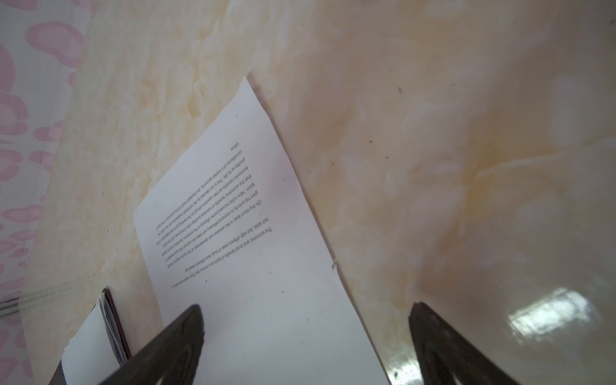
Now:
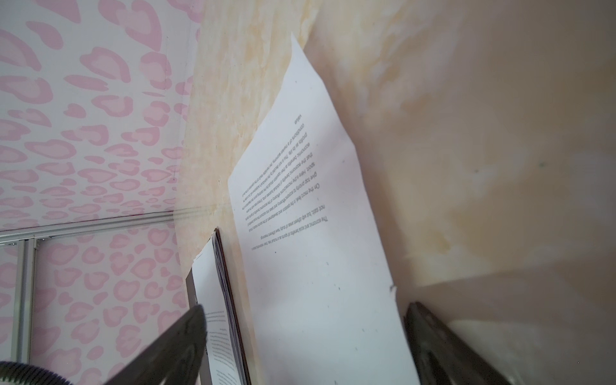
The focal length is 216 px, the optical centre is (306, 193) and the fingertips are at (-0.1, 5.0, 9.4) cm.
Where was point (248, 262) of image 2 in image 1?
[167, 303]
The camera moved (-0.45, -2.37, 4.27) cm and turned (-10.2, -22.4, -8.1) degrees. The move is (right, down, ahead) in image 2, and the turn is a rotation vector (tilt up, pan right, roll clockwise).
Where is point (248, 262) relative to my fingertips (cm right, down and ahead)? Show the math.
Same point in image 1: (167, 303)
Lens distortion: small
With the camera's turn undone = (167, 303) rotated by (10.2, 22.4, 8.1) degrees = (263, 235)
Parallax in y = 235 - 262 = -27 px
Pixels from centre = 235 - 193 = 42 px
Depth = (focal length * move down - pixels from centre * move ahead) / parallax = (216 * (-2.37) - 42 * 4.27) / (-27) = (-511.92 - 179.34) / (-27) = -691.26 / (-27) = 25.6 cm
Right of the camera: about -6.8 cm
Down from the camera: about 7.7 cm
Offset = (right, down, depth) - fingertips = (-6.8, 7.7, 25.6) - (-0.1, 5.0, 9.4) = (-6.7, 2.7, 16.2) cm
Between the fingers? no
